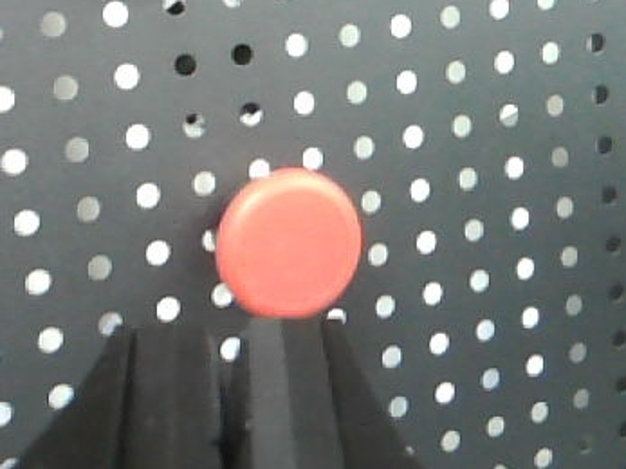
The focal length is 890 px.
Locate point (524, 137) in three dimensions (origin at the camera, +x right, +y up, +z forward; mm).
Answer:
(64, 30, 279)

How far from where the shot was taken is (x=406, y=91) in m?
0.259

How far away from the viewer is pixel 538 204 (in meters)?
0.287

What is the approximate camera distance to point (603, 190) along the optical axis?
299 millimetres

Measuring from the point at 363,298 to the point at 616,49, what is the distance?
0.368 feet

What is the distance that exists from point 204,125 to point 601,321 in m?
0.153

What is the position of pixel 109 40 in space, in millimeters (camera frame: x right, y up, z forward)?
(-52, 49, 221)

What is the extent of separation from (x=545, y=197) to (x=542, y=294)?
32mm

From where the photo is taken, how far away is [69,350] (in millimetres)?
234

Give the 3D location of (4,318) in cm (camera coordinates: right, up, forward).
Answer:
(-7.9, -2.2, 22.5)

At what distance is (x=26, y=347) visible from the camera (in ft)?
0.752

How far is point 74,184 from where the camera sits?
0.225 metres

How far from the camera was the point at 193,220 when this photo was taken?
24.1 cm

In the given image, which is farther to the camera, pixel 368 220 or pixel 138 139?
pixel 368 220

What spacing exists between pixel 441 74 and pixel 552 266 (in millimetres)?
75

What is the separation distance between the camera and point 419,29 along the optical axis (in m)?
0.256

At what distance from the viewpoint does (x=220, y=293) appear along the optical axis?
248 millimetres

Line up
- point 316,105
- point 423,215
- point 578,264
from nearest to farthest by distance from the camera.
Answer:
point 316,105, point 423,215, point 578,264

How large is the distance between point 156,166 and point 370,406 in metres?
0.150

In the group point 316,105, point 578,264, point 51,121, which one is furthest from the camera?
point 578,264

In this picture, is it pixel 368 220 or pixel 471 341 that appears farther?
pixel 471 341

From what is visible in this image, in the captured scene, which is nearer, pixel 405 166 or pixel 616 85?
pixel 405 166

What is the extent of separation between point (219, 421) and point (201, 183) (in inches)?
5.88
